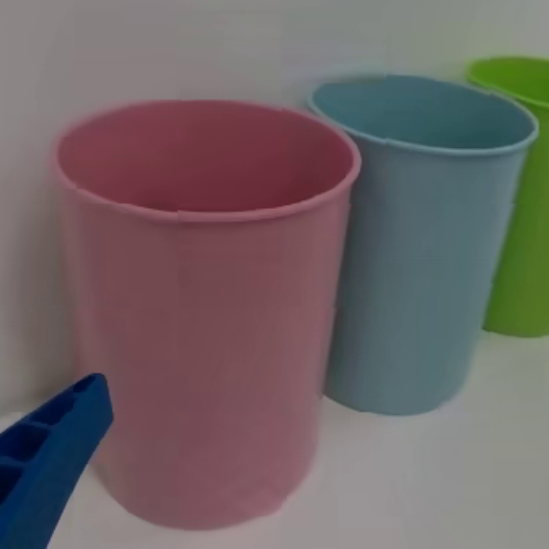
the pink bin at pixel (197, 318) measured length:
26.6 centimetres
less depth (the light blue bin at pixel (417, 253) vs the pink bin at pixel (197, 318)):
the pink bin
width of the pink bin at pixel (197, 318) in scene:
14.4 centimetres
